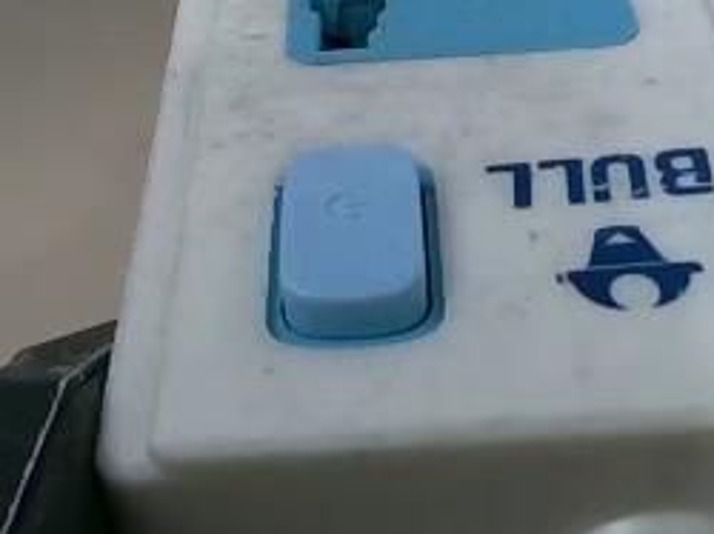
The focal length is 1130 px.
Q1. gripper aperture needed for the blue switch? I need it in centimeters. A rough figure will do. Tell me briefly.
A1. The blue switch is roughly 1 centimeter across.

